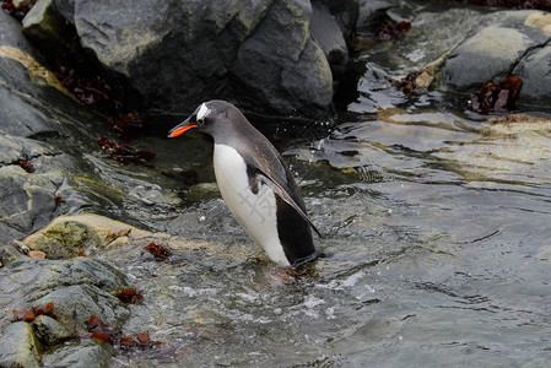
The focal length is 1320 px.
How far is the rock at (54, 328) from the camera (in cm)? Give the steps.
Edges: (34, 332), (71, 332)
Real size ≈ 22.0 cm
Apparent size = 71 - 34 = 37 px
Distance from the camera = focal length * real size / apparent size = 1320 * 22.0 / 37 = 784.9 cm
